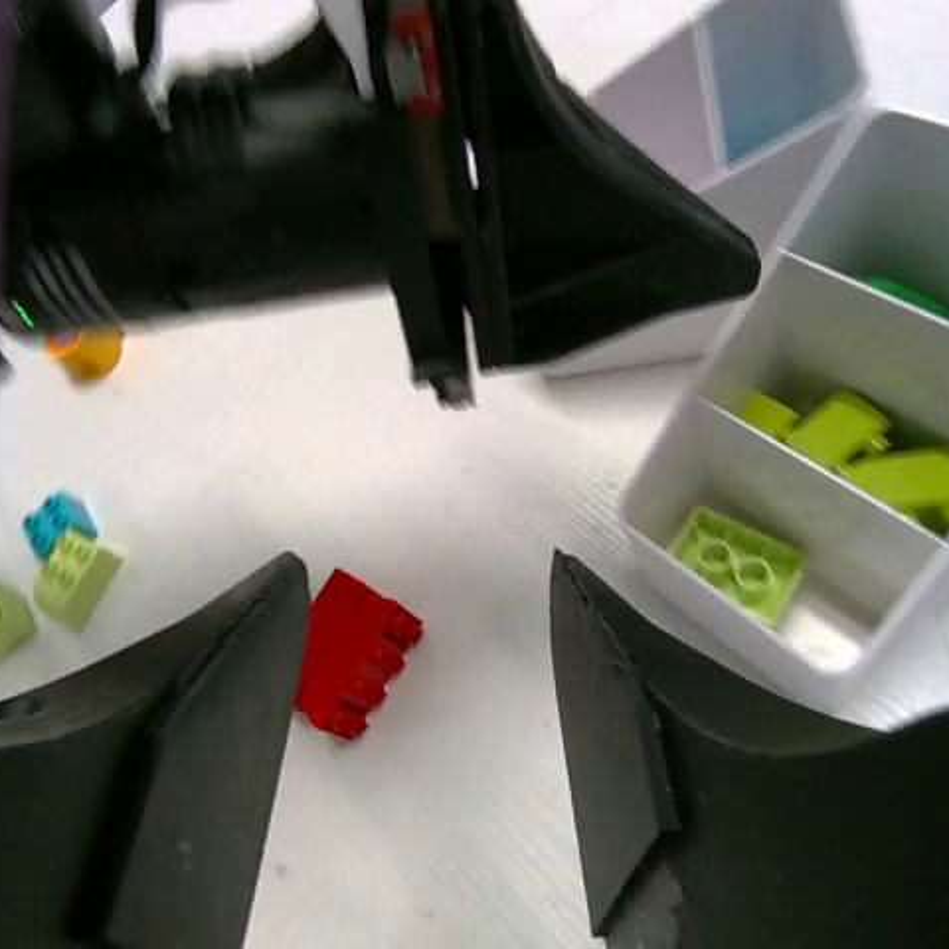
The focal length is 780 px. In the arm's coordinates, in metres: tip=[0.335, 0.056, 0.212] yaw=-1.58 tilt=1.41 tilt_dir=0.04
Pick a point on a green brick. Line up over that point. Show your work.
Green brick: pixel (80, 568)
Going straight down, the gripper lands at: (591, 756)
Error right in the picture ≈ -0.276 m
Error up in the picture ≈ 0.111 m
Picture right, in the arm's axes = (cos(yaw), sin(yaw)) = (cos(-1.58), sin(-1.58)) = (-0.009, -1.000)
Picture up, in the arm's axes = (-sin(yaw), cos(yaw)) = (1.000, -0.009)
Move = error right * picture right + error up * picture up = -0.276 * (-0.009, -1.000) + 0.111 * (1.000, -0.009) = (0.113, 0.275) m
Goal = tip + move = (0.335, 0.056) + (0.113, 0.275) = (0.448, 0.331) m
Distance to move = sqrt(0.113^2 + 0.275^2) = 0.297 m
Lined up already (within 0.02 m)? 0.297 >= 0.02, so no
